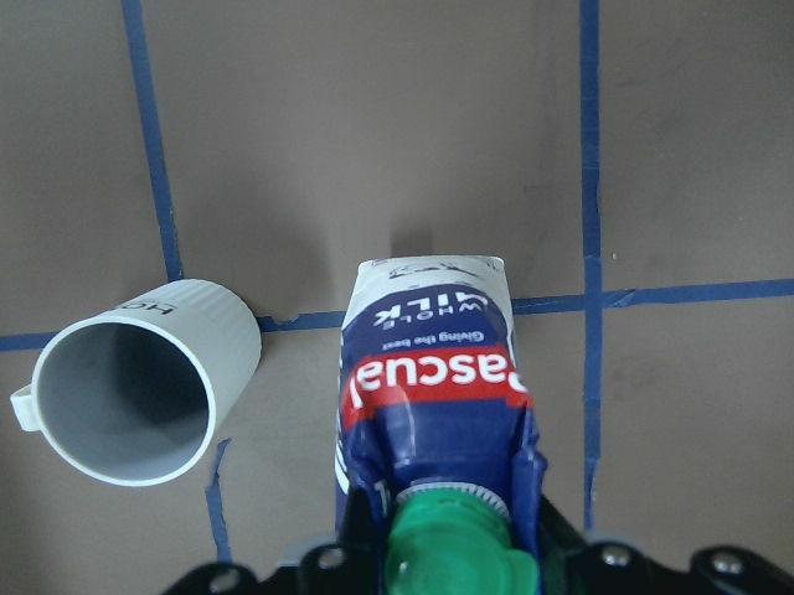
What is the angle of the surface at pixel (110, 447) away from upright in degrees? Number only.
1

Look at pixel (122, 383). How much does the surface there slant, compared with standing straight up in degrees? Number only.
0

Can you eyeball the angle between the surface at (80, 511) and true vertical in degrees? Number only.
90

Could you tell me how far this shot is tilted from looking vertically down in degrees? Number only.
14

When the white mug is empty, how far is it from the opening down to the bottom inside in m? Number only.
0.097

